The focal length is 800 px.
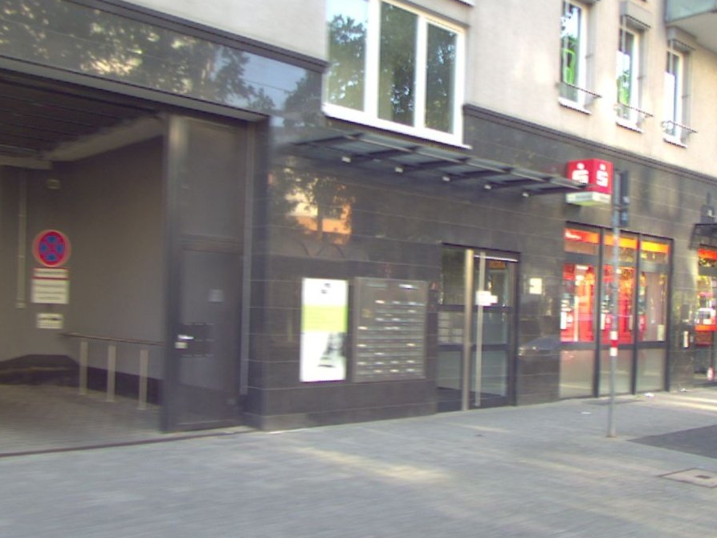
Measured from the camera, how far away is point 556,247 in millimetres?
13024

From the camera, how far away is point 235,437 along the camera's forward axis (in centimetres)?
835

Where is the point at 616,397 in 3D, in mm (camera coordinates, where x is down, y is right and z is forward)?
(2111, 4385, 13501)

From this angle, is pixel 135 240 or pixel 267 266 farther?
pixel 135 240

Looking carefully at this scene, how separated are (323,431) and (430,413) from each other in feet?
7.33

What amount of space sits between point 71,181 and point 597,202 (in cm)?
893

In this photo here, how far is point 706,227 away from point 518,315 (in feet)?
21.2

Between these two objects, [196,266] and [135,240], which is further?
[135,240]

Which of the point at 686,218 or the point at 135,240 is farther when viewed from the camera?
the point at 686,218

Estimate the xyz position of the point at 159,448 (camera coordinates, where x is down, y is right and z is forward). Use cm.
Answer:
(169, -196, 771)

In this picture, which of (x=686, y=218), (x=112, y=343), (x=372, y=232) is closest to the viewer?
(x=372, y=232)

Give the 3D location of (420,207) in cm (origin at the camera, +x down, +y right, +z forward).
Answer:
(-79, 83, 1088)

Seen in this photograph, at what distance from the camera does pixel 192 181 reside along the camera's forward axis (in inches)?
358

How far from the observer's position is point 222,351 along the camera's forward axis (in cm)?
973

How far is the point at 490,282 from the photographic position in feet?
44.7

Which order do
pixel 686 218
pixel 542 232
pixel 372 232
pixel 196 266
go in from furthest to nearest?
pixel 686 218 > pixel 542 232 > pixel 372 232 > pixel 196 266

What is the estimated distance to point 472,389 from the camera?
11862mm

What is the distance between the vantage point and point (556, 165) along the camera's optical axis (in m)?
13.1

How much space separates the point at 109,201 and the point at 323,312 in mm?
4574

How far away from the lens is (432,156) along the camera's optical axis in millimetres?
10411

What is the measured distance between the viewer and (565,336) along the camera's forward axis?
46.3 feet

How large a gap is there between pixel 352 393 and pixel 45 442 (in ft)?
12.6

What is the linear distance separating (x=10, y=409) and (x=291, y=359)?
3.79 meters
